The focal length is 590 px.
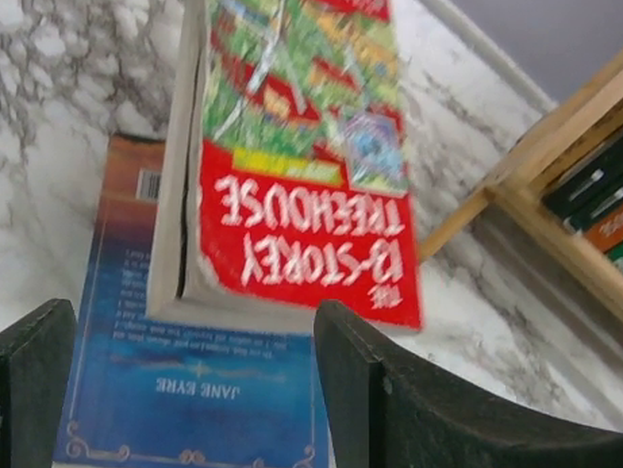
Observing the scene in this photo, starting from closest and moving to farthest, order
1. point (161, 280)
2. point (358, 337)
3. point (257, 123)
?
point (358, 337) → point (161, 280) → point (257, 123)

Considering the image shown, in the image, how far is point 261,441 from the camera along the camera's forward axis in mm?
317

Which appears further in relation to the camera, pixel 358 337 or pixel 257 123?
pixel 257 123

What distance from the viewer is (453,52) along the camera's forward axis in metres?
0.59

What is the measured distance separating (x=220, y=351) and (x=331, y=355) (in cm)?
21.4

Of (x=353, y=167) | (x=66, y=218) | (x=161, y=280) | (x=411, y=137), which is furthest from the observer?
(x=411, y=137)

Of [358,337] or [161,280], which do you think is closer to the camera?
[358,337]

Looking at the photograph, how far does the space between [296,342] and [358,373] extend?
0.810 feet

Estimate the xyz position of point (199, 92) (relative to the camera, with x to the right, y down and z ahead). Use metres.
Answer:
(-0.040, -0.050, 0.203)

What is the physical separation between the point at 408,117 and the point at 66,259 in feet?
1.03

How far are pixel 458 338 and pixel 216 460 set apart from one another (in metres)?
0.21

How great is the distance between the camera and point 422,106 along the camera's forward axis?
53.8 cm

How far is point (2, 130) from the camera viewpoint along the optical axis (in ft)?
1.21

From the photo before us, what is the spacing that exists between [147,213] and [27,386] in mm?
260

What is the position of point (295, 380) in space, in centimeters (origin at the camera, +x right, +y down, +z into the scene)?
(-1.0, 8.4, 33.9)

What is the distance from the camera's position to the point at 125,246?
0.34 metres

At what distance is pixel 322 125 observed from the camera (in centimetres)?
24.9

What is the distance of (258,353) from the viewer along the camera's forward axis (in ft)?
1.11

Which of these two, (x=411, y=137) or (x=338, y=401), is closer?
(x=338, y=401)

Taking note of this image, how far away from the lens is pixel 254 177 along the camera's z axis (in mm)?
210

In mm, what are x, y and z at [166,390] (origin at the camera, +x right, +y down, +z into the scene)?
(-79, 86, 312)

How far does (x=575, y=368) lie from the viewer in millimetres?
468

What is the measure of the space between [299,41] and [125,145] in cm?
16.8
